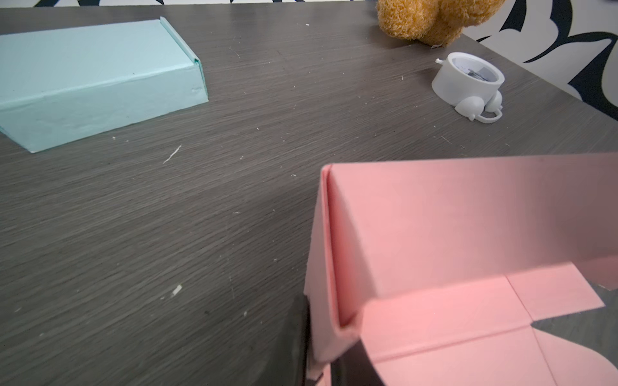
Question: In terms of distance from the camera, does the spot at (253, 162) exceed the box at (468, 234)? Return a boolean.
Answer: true

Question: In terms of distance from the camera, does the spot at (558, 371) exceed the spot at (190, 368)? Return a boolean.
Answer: true

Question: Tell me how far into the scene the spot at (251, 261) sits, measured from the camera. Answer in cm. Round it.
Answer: 16

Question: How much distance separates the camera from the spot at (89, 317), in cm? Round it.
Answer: 13

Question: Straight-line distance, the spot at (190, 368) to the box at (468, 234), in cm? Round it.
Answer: 15

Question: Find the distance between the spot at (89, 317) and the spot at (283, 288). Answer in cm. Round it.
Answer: 11

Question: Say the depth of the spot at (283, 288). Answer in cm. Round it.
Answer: 15

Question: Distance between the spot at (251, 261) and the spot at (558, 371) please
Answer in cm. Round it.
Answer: 22

